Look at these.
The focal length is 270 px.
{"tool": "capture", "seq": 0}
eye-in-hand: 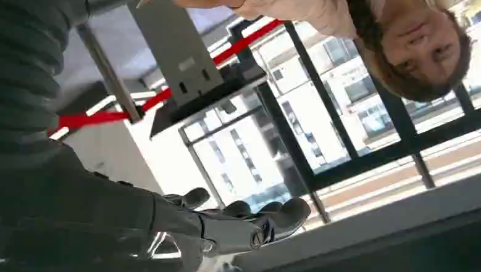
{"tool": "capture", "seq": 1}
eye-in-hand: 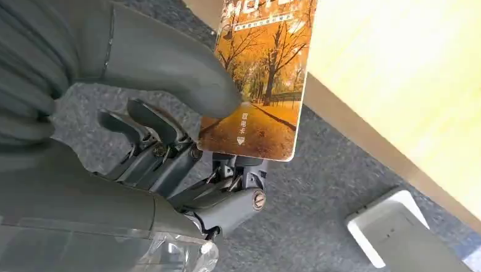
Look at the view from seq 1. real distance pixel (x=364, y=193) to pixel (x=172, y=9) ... 1.04m
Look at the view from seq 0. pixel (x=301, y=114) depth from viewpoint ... 3.13m
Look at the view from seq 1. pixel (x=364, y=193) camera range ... 1.13m
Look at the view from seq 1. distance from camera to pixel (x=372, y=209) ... 1.10m
